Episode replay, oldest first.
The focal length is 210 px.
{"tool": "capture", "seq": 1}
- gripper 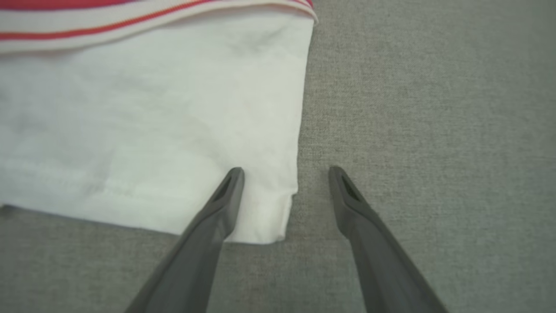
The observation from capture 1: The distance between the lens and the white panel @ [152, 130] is 10.1 centimeters.
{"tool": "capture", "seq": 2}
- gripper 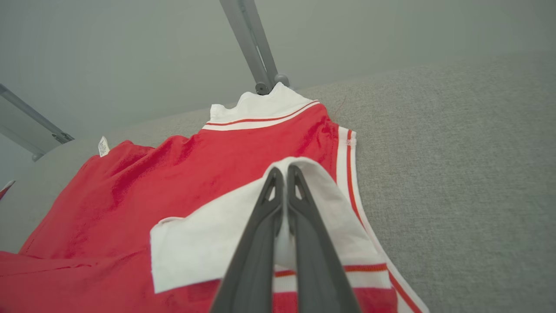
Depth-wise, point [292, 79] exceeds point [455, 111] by 37.8 centimeters.
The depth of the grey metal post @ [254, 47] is 51.3 centimeters.
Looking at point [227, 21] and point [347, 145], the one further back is point [227, 21].
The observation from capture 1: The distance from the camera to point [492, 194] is 10.4 centimeters.
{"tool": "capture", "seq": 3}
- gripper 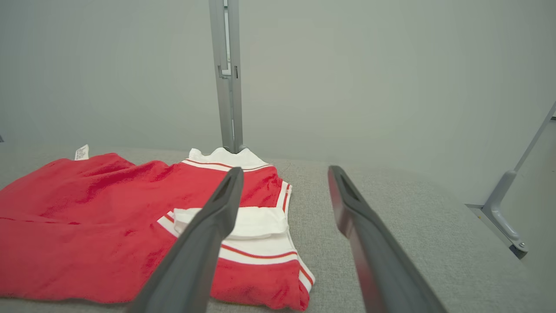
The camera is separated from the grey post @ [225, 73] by 59.4 centimeters.
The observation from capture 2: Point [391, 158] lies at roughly 18.8 centimeters from the camera.
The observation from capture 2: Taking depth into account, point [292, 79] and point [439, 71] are 37.9 centimeters apart.
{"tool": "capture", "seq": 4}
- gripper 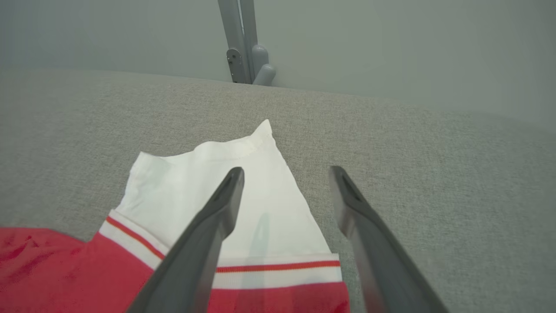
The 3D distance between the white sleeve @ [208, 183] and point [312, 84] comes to 41.5 centimeters.
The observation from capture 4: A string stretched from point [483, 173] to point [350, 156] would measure 12.2 centimeters.
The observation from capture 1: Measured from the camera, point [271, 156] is 10.0 centimeters away.
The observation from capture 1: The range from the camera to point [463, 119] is 11.7 centimeters.
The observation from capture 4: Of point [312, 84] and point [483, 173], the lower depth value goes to point [483, 173].
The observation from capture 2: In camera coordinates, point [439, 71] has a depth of 25.1 centimeters.
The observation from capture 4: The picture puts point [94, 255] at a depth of 14.4 centimeters.
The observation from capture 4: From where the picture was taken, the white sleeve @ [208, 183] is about 17.4 centimeters away.
